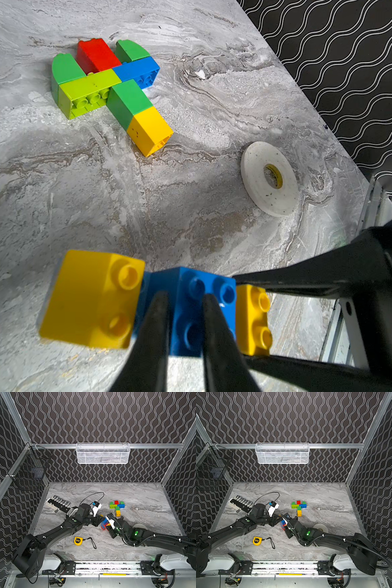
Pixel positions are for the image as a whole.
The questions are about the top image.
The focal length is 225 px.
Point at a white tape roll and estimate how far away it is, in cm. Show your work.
Location: (270, 178)
Opposite edges: (257, 141), (281, 216)
Size in pixels = √((281 − 257)² + (216 − 141)²) = 79 px
Physical size ≈ 12.0 cm
Distance = focal length × physical size ÷ size in pixels = 225 × 12.0 ÷ 79 = 34.2 cm
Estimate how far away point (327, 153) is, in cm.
51.0
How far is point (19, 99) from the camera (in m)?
0.225
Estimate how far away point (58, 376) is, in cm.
16.7
